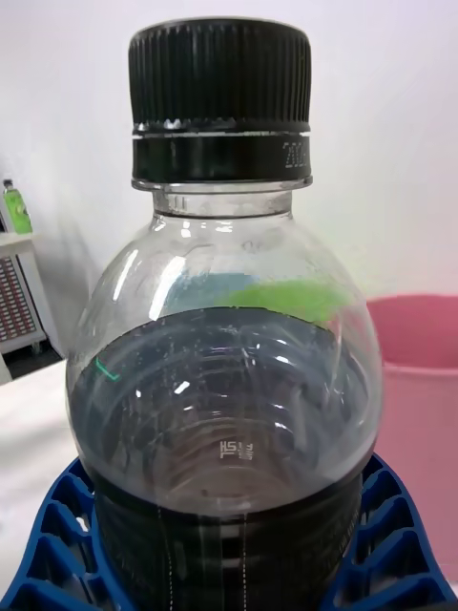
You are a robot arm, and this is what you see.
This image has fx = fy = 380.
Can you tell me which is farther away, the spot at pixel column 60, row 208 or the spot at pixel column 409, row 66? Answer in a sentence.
Of the spot at pixel column 60, row 208 and the spot at pixel column 409, row 66, the more remote from the camera is the spot at pixel column 60, row 208.

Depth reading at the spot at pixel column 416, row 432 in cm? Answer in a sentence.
From the viewpoint of this photo, the spot at pixel column 416, row 432 is 28.9cm away.

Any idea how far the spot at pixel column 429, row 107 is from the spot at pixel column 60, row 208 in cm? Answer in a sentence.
The spot at pixel column 60, row 208 lies at a distance from the spot at pixel column 429, row 107 of about 143.1cm.

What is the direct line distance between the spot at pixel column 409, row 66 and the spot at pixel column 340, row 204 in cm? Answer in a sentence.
The direct distance between the spot at pixel column 409, row 66 and the spot at pixel column 340, row 204 works out to 15.9cm.

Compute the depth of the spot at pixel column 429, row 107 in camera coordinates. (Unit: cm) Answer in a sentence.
In this image, the depth of the spot at pixel column 429, row 107 is roughly 36.1cm.

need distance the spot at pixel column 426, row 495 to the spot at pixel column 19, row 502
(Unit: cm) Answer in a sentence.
A string stretched from the spot at pixel column 426, row 495 to the spot at pixel column 19, row 502 would measure 51.6cm.

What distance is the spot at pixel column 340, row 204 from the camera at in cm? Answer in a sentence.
Along the camera's viewing axis, the spot at pixel column 340, row 204 is 47.7cm out.

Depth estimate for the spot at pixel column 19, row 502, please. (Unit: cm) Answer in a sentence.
The distance from the camera to the spot at pixel column 19, row 502 is 51.9cm.

